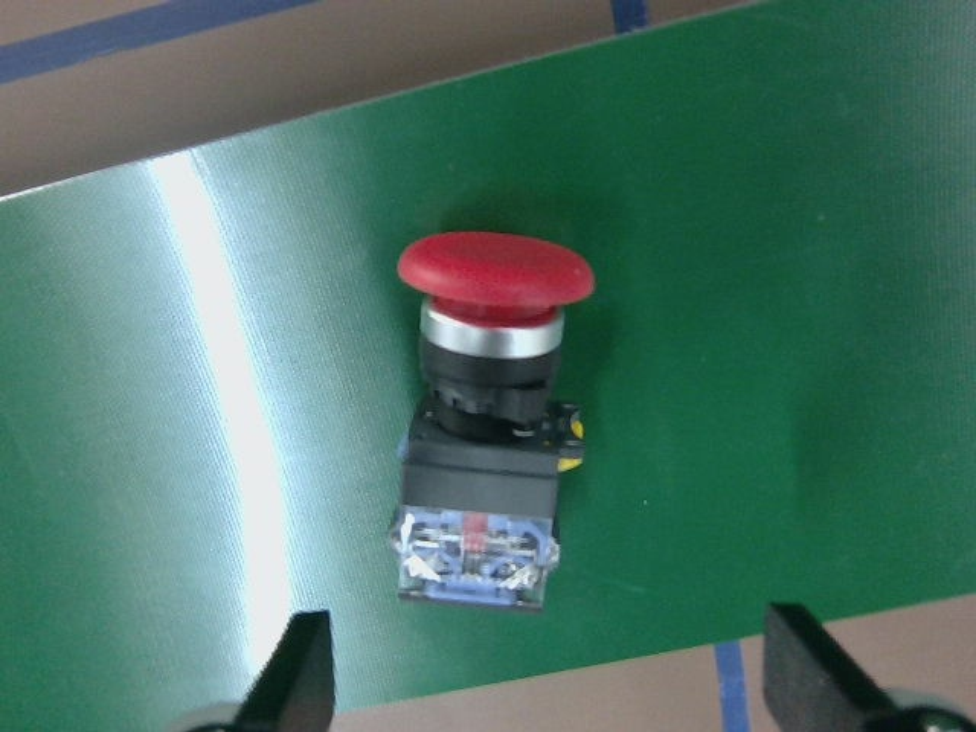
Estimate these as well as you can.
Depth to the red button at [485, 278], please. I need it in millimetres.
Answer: That's 136 millimetres.
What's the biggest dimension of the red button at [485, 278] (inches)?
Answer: Roughly 1.5 inches at its longest.
